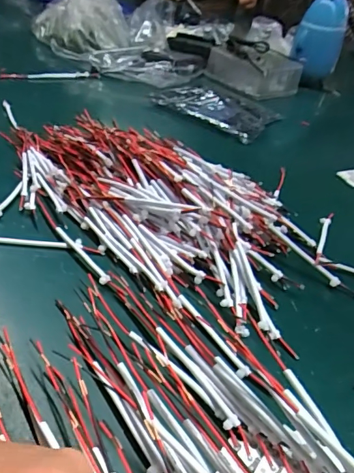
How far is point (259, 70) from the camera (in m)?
0.710
